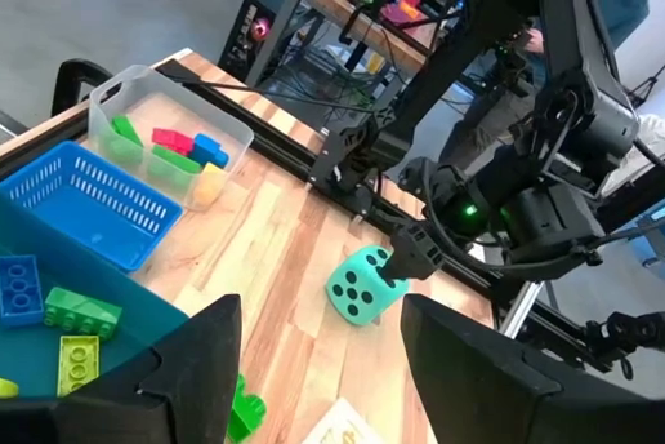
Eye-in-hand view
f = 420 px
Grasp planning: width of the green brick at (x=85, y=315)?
3.3 centimetres
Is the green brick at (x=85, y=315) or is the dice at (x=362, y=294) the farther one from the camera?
the dice
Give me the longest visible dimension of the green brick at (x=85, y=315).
6.1 centimetres
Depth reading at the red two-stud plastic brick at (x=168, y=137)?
55.7 centimetres
